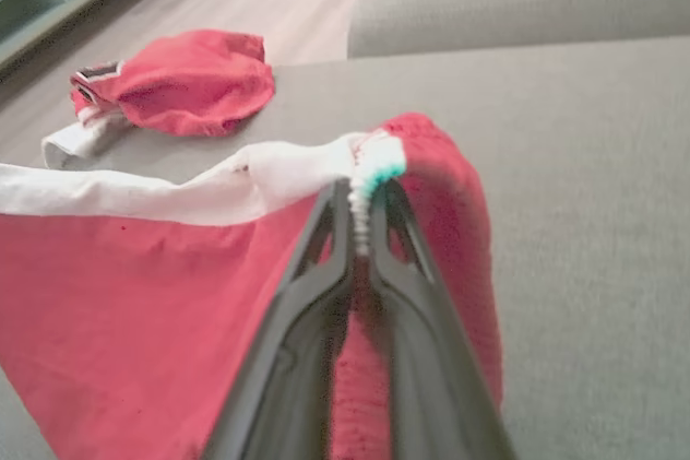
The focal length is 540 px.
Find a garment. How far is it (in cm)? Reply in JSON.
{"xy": [115, 267], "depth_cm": 22.9}
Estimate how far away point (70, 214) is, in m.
0.236
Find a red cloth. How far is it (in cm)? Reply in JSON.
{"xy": [192, 84], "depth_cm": 48.4}
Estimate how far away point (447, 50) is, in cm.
61.1
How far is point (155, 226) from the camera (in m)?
0.224
